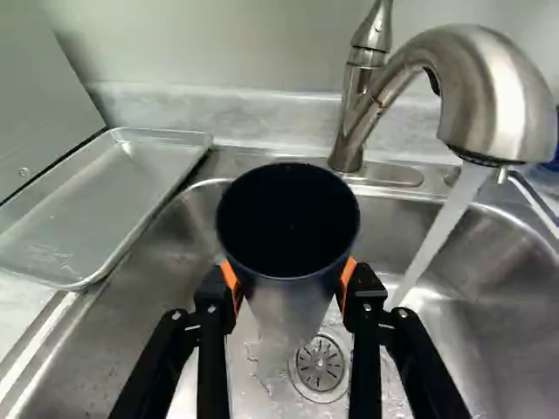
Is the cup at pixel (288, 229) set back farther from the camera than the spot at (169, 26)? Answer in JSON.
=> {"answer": false}
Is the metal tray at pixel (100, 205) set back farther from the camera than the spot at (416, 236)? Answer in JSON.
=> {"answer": false}
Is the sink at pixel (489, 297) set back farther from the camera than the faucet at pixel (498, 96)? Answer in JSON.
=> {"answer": true}
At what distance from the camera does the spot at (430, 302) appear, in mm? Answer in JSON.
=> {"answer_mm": 400}
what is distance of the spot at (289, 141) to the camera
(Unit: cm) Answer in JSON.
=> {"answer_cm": 42}
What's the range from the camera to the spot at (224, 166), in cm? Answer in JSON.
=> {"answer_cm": 38}
